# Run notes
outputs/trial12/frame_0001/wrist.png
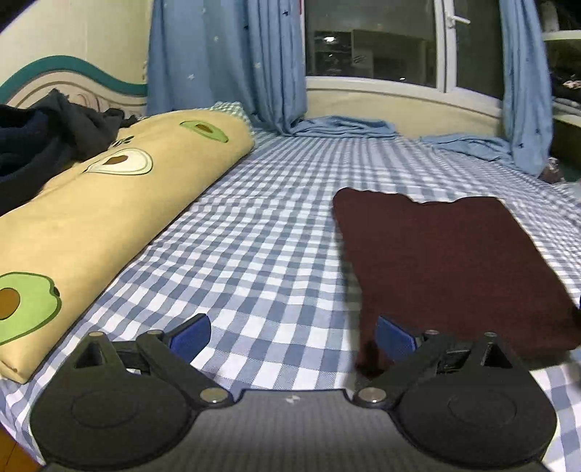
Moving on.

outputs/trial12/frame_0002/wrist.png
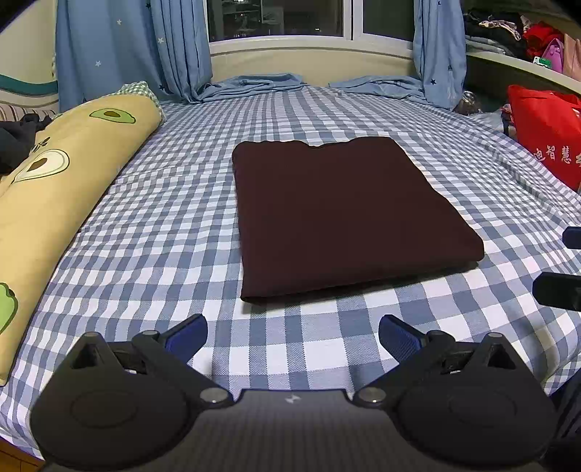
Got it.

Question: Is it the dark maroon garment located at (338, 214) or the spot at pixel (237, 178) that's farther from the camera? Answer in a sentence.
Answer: The more distant is the spot at pixel (237, 178).

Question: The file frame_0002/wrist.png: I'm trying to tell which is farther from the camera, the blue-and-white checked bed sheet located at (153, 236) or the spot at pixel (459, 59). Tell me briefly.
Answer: Probably the spot at pixel (459, 59).

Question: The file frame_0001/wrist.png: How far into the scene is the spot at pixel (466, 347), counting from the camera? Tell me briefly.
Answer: Somewhere near 82 mm.

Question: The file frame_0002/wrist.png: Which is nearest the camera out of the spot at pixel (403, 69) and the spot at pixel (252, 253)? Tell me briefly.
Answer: Closer: the spot at pixel (252, 253)

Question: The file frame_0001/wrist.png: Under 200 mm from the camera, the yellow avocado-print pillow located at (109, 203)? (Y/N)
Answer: N

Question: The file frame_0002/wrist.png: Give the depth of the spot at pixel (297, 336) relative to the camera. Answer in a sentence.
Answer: The depth is 218 mm.

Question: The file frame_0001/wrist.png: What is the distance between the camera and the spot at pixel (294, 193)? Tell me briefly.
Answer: Looks like 540 mm.

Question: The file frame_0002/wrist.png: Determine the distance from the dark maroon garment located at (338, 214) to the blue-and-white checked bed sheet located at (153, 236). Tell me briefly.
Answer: Close to 245 mm.

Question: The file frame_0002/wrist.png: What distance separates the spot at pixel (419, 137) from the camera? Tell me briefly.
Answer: 637 mm from the camera.

